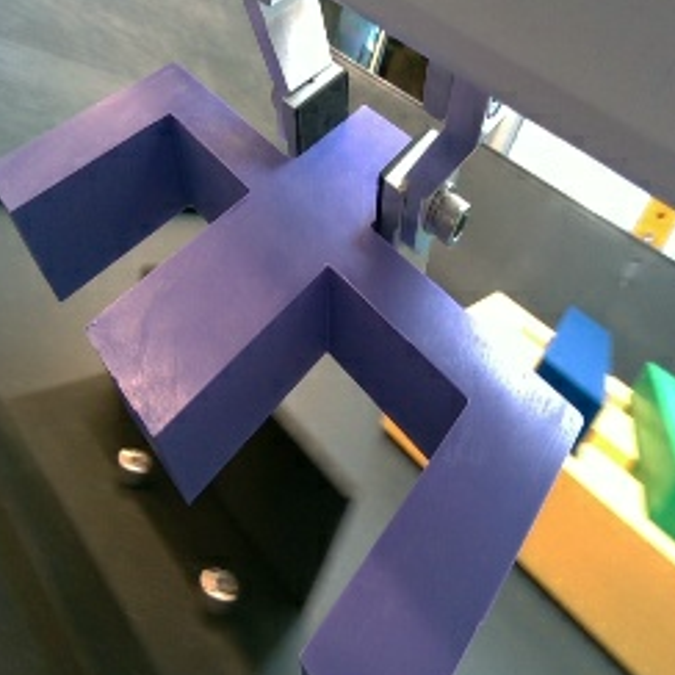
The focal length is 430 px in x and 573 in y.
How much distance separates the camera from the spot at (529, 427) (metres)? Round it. about 0.09m
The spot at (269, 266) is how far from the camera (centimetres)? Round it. about 11cm
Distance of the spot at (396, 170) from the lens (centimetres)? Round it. about 11cm
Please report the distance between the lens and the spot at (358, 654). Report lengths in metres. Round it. about 0.07m
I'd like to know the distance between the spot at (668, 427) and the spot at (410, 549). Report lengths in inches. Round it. about 10in
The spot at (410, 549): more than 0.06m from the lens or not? yes
